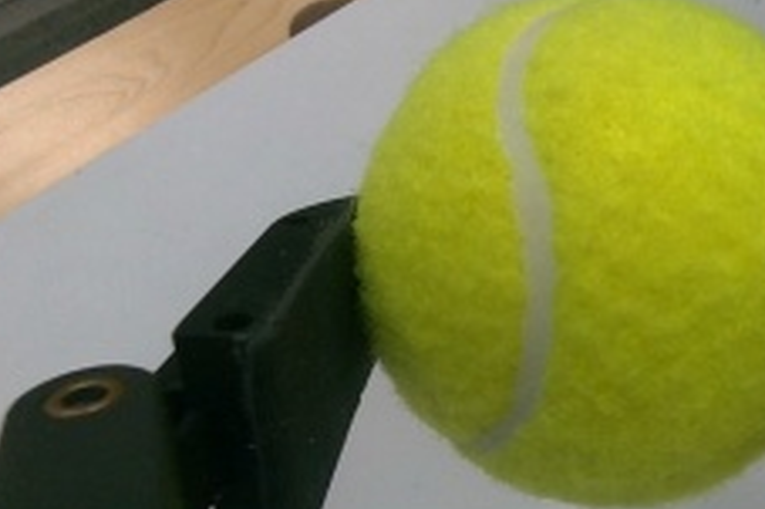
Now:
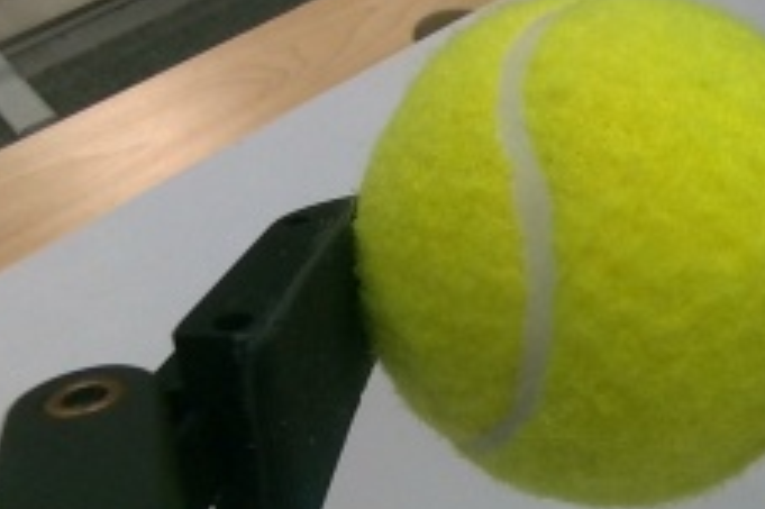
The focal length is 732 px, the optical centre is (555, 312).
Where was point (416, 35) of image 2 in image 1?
[293, 28]
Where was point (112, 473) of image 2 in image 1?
on the gripper
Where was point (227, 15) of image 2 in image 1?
[138, 0]
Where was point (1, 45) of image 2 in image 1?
out of view
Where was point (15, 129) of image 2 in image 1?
out of view
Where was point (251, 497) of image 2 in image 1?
on the gripper
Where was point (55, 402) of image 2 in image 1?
on the gripper
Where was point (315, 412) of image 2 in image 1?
on the gripper
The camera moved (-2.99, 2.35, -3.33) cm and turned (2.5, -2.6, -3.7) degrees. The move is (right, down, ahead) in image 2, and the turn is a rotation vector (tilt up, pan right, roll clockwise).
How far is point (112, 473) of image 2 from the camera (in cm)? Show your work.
Match in image 1: it moves with the camera, so can't triangulate
Depth by eye: about 6.3 cm
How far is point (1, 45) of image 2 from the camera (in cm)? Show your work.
Match in image 1: out of view, so can't triangulate
Depth by eye: about 143.4 cm
